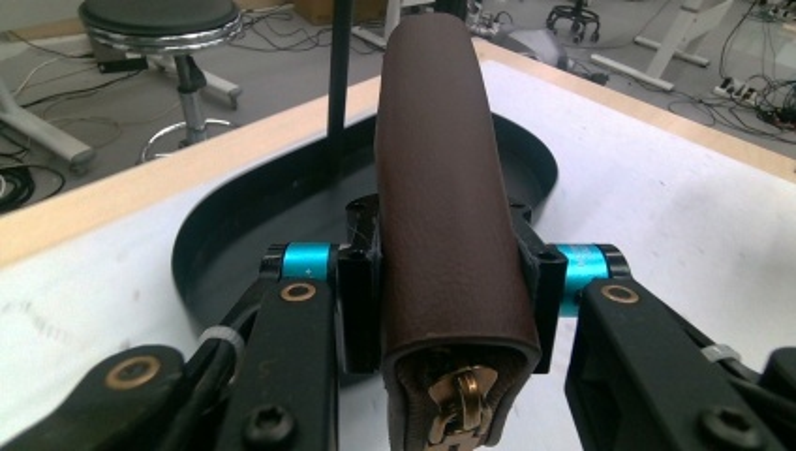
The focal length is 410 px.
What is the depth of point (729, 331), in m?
0.260
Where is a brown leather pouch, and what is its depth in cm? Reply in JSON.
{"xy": [460, 342], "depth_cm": 7.7}
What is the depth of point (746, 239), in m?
0.339
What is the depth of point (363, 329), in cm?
8.7
